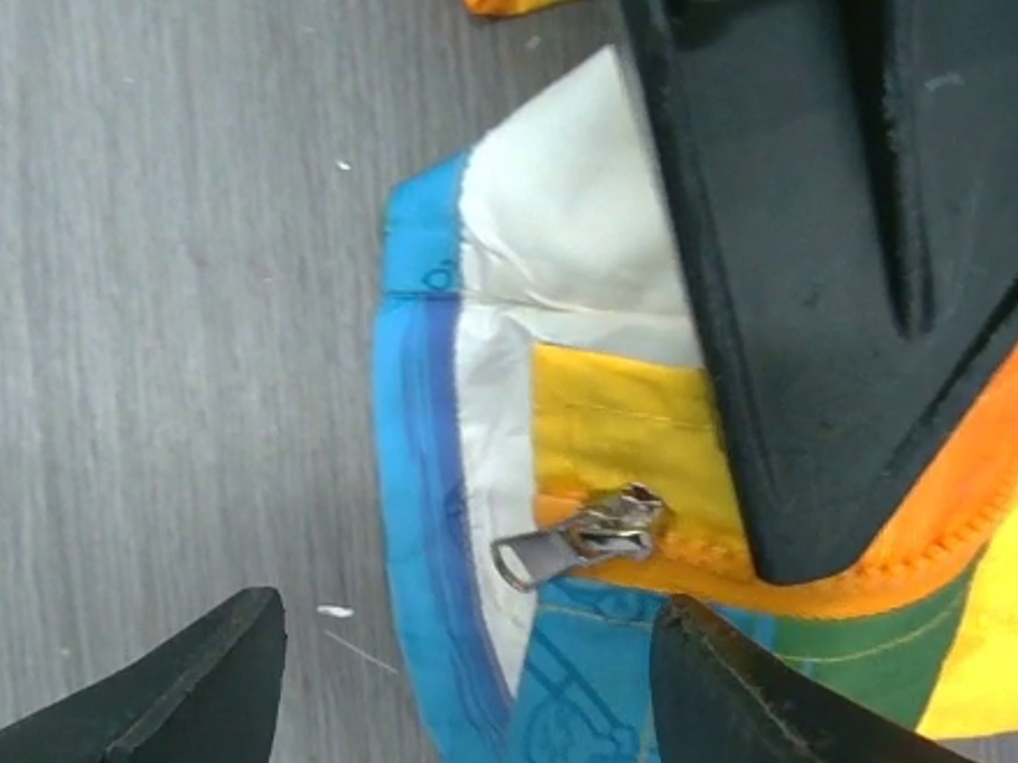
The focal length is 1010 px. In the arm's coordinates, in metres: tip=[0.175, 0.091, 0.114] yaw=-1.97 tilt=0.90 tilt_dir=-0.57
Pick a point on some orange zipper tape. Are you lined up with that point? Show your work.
Orange zipper tape: at (699, 564)
Going straight down, the gripper lands at: (379, 569)
Error right in the image ≈ 0.030 m
Error up in the image ≈ 0.008 m
Image right, in the arm's axes = (cos(yaw), sin(yaw)) = (cos(-1.97), sin(-1.97)) = (-0.389, -0.921)
Image up, in the arm's axes = (-sin(yaw), cos(yaw)) = (0.921, -0.389)
Move = error right × image right + error up × image up = 0.030 × (-0.389, -0.921) + 0.008 × (0.921, -0.389) = (-0.004, -0.031) m
Goal = tip + move = (0.175, 0.091) + (-0.004, -0.031) = (0.171, 0.060) m
Distance to move = √((-0.004)² + (-0.031)²) = 0.031 m
Lined up (within 0.02 m)? 0.031 ≥ 0.02, so no
